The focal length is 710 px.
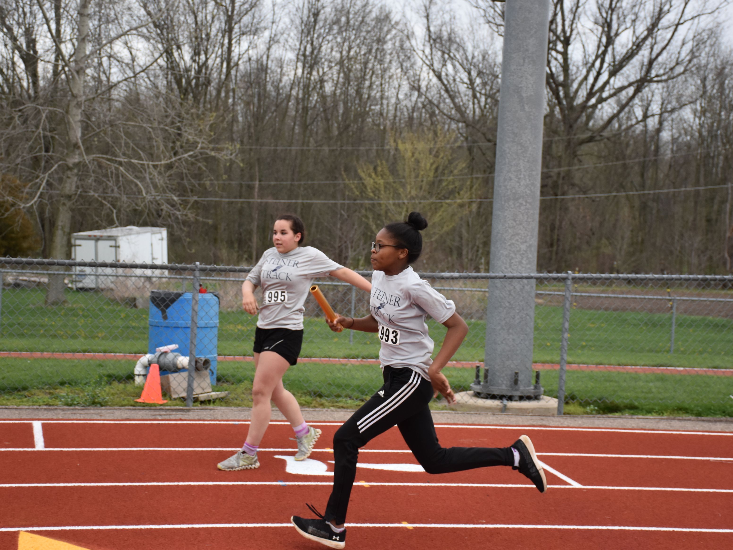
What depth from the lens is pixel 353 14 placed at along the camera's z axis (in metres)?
40.7

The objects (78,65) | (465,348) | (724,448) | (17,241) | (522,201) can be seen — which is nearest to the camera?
(724,448)

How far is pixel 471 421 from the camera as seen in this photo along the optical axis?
27.5 ft

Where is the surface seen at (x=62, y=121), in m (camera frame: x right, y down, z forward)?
(-9.72, -4.90, 22.93)

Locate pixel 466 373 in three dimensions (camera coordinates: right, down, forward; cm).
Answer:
(165, 163, 1179)

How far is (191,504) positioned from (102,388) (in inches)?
181

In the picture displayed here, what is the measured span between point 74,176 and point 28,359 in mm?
11957

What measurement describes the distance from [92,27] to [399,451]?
18.8 m

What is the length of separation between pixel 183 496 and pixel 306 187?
1468 inches

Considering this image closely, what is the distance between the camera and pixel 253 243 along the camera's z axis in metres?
41.0

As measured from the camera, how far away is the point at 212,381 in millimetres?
9588

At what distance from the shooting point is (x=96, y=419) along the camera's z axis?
773cm

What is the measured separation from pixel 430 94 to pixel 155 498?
3598 cm

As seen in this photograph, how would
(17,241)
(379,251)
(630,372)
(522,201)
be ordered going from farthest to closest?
(17,241)
(630,372)
(522,201)
(379,251)

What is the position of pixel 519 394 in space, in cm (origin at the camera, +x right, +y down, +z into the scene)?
(193, 152, 900)

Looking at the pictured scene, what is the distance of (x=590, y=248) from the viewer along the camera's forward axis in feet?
134

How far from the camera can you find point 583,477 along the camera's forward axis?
20.5ft

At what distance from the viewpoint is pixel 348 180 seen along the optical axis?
37608 millimetres

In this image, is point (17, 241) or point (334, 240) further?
point (334, 240)

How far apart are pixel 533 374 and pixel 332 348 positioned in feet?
13.2

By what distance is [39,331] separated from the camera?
46.1 feet

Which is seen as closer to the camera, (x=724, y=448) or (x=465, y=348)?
(x=724, y=448)
